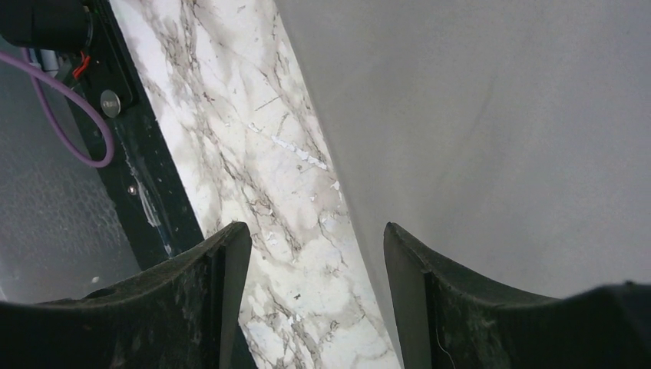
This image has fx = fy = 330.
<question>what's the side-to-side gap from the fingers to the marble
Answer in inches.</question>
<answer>4.0 to the left</answer>
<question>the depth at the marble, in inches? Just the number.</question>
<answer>12.3</answer>
